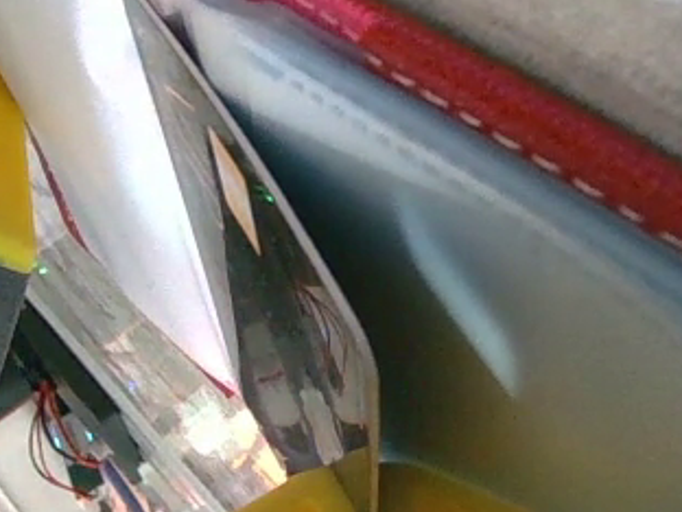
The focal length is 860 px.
<question>depth from camera for the spot at pixel (x=206, y=79)
1) 40 millimeters 2) 80 millimeters</question>
<answer>2</answer>
<question>i need the depth for the spot at pixel (x=418, y=362)
1) 24 millimeters 2) 36 millimeters 3) 54 millimeters 4) 81 millimeters</question>
<answer>4</answer>
<question>Tell me the distance from the viewpoint to the spot at pixel (x=495, y=300).
1) 97 millimeters 2) 65 millimeters</question>
<answer>2</answer>
